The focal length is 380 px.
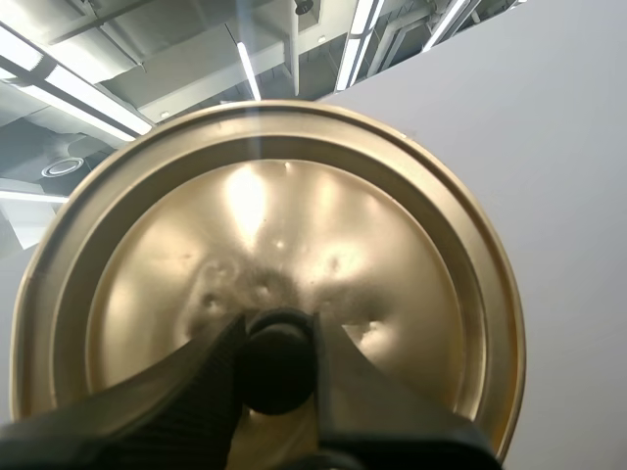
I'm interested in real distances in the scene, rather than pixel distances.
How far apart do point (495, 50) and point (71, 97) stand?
1.68m

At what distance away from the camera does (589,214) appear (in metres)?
0.43

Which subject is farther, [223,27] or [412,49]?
[412,49]

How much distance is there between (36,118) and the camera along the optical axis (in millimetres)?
2232

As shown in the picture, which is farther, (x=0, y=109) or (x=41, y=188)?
(x=41, y=188)

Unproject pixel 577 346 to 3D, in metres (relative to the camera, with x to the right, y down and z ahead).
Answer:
(0.291, 0.129, 0.427)

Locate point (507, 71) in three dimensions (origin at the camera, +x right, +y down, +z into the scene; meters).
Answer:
(0.224, -0.192, 0.450)

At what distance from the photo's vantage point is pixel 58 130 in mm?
2416

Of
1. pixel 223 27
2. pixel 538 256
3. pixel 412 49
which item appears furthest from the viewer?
pixel 412 49

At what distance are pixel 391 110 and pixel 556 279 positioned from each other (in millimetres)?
270

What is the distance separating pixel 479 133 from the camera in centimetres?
44.2

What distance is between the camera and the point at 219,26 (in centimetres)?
240.1

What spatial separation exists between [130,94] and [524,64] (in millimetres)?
2787

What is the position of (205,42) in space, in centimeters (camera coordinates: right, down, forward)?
(-75.6, -125.0, 248.2)

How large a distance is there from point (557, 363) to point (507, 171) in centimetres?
22.5

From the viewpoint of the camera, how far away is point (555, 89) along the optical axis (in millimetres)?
445

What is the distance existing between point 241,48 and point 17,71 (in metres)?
1.65

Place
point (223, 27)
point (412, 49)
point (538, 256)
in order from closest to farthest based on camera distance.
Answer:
point (538, 256), point (223, 27), point (412, 49)

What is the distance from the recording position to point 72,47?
6.844 ft

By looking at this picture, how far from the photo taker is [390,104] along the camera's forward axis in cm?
44.5

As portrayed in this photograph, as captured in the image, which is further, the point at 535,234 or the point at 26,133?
the point at 26,133

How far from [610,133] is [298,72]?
3435mm

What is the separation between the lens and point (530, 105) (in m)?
0.45
